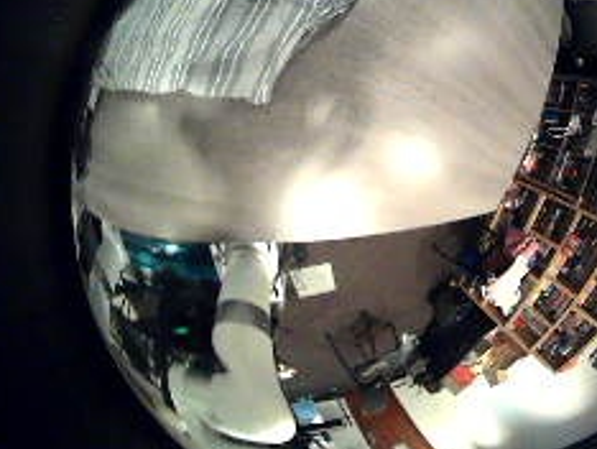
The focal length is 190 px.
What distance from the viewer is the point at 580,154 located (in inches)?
10.38

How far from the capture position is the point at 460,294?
1.478 m

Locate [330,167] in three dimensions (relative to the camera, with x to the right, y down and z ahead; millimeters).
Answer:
(38, -75, 252)

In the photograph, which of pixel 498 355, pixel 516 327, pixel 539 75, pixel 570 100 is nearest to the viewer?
pixel 539 75

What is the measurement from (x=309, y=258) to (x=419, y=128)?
119.7 centimetres

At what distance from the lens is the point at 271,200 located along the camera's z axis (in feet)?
0.914

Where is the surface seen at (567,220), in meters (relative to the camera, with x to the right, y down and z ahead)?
(2.179, 0.129, 0.504)

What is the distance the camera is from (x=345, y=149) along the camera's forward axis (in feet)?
0.785

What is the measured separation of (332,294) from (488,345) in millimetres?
1797

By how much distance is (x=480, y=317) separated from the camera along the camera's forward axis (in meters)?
1.410

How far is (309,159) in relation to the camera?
248 mm

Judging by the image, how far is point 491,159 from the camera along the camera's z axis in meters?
0.226

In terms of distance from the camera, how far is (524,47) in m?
0.079

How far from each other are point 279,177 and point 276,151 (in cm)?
3.3

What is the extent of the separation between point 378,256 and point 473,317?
1553 mm

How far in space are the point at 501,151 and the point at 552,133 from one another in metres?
1.771

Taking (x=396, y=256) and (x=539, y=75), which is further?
(x=396, y=256)

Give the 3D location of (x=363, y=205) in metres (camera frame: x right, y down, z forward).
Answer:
(0.095, -0.028, 0.282)

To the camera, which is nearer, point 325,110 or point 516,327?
point 325,110

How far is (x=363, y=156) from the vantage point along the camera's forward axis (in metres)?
0.243

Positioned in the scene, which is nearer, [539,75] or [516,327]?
[539,75]

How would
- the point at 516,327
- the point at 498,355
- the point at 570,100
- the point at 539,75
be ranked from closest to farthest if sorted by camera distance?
the point at 539,75 → the point at 570,100 → the point at 516,327 → the point at 498,355

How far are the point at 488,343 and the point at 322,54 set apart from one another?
2.623 meters
